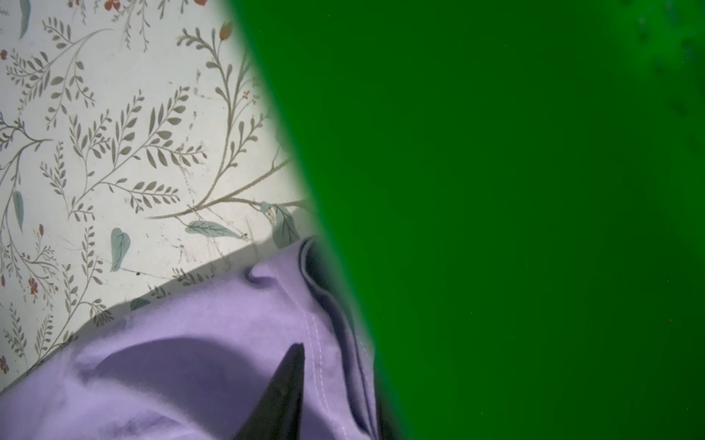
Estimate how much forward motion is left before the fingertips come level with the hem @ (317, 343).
Roughly 0.02 m.
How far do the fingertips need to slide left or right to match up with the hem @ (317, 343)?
Left by 0.01 m.
